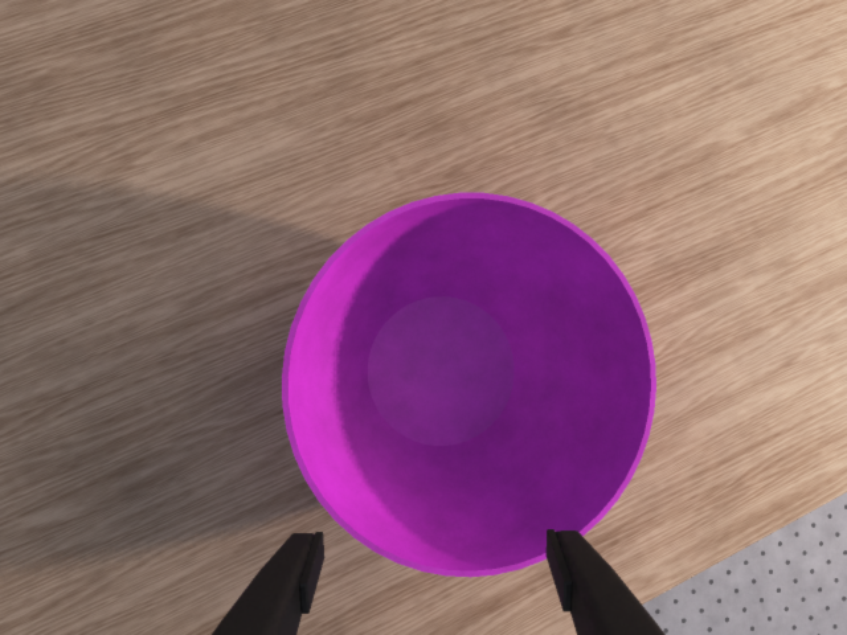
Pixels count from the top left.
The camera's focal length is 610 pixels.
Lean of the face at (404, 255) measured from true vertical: 29°
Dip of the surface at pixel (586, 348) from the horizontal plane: 67°
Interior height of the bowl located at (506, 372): 11cm
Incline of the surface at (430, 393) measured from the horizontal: 0°
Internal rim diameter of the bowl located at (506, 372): 22cm
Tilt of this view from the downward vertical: 9°
